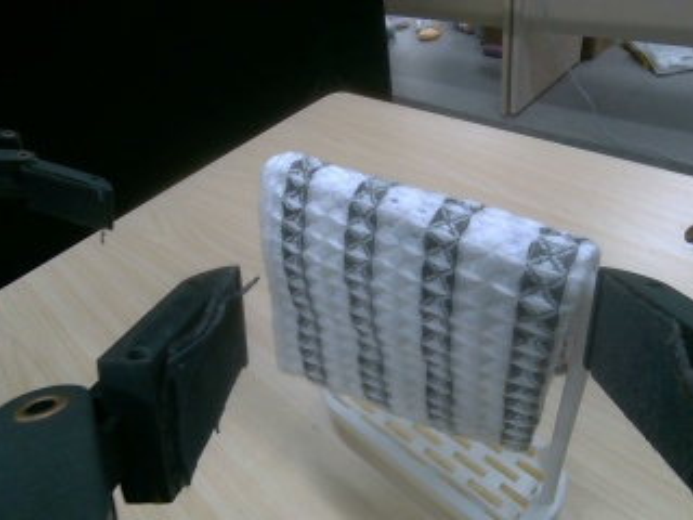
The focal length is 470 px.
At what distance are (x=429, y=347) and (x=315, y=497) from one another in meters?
0.164

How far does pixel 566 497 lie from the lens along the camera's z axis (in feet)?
0.860

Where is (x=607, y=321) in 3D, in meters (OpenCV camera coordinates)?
(0.052, 0.012, 0.091)

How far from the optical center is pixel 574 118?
1.666 metres

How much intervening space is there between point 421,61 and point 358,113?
1.813 metres

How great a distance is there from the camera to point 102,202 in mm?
218

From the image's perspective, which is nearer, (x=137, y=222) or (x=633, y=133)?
(x=137, y=222)

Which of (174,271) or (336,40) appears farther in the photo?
(336,40)

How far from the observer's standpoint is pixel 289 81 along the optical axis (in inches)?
57.56

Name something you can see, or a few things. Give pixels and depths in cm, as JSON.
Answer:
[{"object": "white plastic rack", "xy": [475, 464], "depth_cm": 27.5}]

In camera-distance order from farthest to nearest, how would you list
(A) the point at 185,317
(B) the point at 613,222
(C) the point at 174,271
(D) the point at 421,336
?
(C) the point at 174,271, (B) the point at 613,222, (D) the point at 421,336, (A) the point at 185,317

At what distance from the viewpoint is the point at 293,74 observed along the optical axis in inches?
57.81

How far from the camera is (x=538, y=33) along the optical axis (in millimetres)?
1643

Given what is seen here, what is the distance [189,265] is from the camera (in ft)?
1.594

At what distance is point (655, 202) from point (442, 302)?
365 millimetres

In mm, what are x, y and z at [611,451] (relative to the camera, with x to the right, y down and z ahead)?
(160, 116, 274)

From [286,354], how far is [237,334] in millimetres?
171

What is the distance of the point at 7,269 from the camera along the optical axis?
1072 mm
